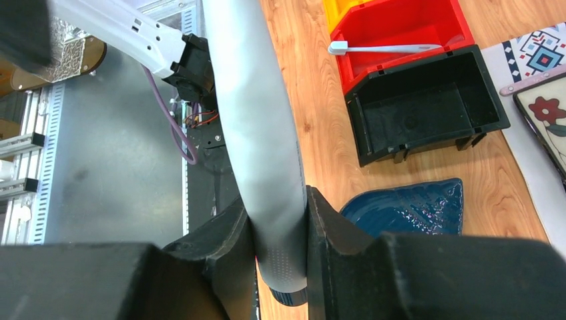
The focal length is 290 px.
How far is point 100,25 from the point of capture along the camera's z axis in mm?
348

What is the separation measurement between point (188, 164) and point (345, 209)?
0.994 feet

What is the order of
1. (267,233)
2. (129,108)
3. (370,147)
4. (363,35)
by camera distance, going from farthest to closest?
1. (129,108)
2. (363,35)
3. (370,147)
4. (267,233)

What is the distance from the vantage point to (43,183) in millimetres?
645

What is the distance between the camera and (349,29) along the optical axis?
0.471m

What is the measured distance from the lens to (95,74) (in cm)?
68.8

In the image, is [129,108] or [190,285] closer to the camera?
[190,285]

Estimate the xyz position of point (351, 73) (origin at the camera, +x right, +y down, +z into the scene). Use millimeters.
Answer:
(113, -135, 452)

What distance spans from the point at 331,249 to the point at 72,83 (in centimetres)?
85.6

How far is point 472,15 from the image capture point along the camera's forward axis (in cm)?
46.2

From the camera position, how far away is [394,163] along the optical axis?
43.7cm

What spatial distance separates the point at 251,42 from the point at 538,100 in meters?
0.472

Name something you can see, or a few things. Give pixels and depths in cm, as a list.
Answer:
- white tube (260, 133): 8.9 cm

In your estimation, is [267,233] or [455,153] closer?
[267,233]

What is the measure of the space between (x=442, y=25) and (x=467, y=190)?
0.256m

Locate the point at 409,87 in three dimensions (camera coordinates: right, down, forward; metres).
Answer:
(0.198, -0.109, 0.436)

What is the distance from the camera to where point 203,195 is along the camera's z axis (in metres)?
0.514

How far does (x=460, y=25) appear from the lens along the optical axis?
0.385 metres
